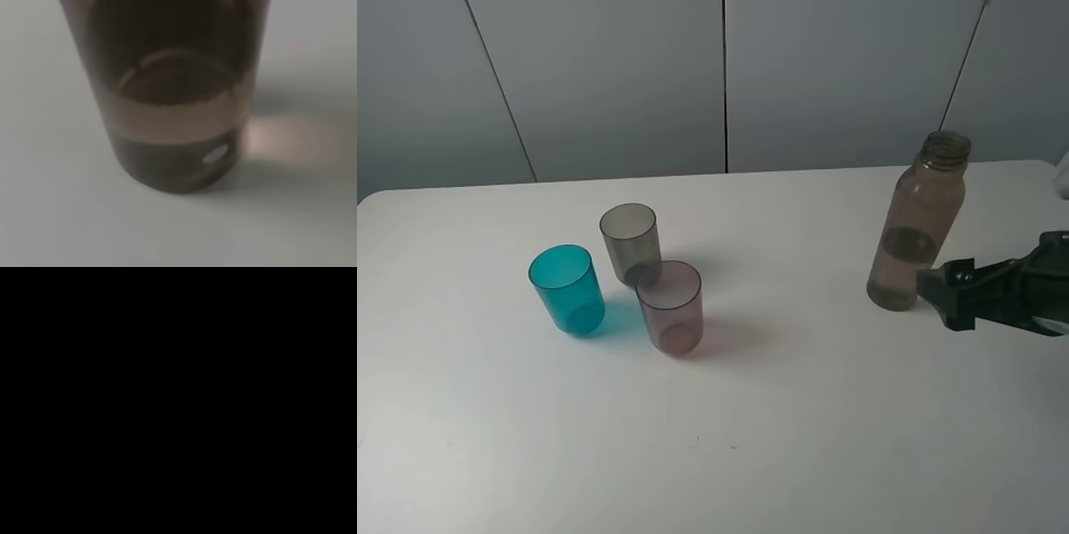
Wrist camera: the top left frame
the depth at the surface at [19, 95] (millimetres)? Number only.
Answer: 270
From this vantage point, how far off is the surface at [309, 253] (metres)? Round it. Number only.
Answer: 0.23
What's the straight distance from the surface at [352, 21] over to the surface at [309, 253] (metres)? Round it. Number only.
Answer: 0.14
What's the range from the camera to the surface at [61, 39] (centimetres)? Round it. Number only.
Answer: 29
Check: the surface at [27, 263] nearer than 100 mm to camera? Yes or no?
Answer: No.
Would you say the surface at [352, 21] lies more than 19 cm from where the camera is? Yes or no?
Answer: Yes.
